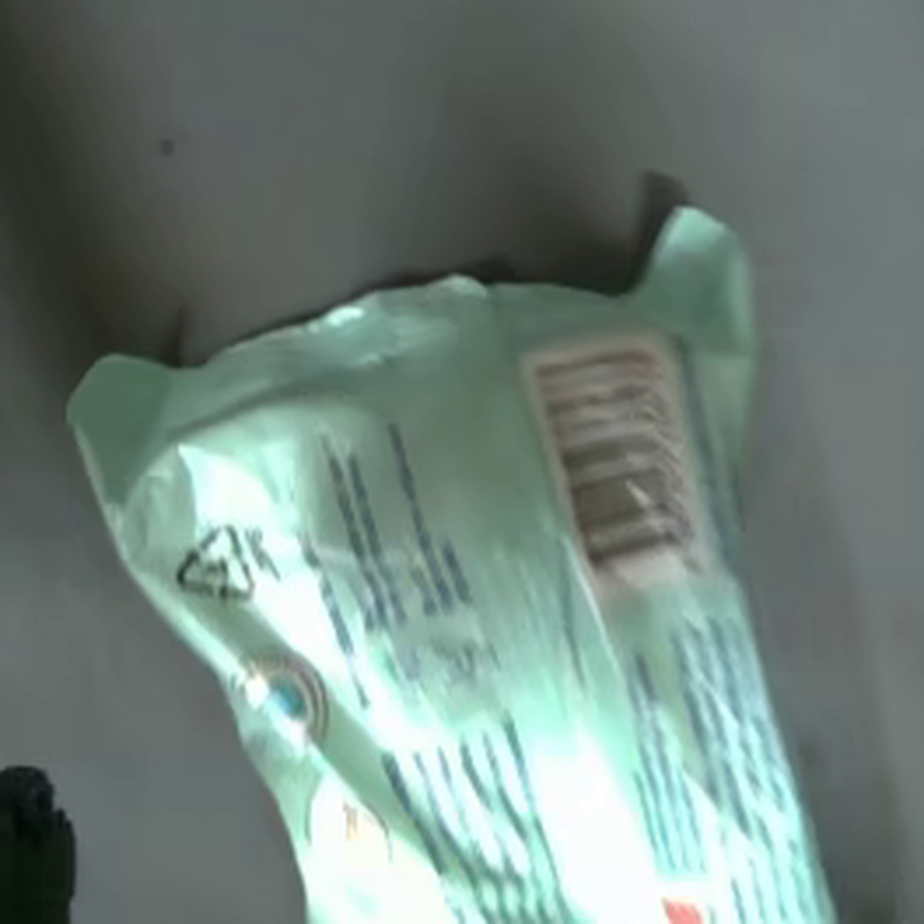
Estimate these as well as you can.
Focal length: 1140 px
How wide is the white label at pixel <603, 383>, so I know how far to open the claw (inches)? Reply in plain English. In reality, the white label at pixel <603, 383> is 0.6 inches wide.
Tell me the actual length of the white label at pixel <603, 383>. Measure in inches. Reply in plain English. In the real world, the longest dimension of the white label at pixel <603, 383> is about 1.1 inches.
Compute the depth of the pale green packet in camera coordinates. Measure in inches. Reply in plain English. From the lens, the pale green packet is about 5.1 inches away.
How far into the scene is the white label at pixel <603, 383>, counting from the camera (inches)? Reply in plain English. The scene depth at the white label at pixel <603, 383> is 5.2 inches.
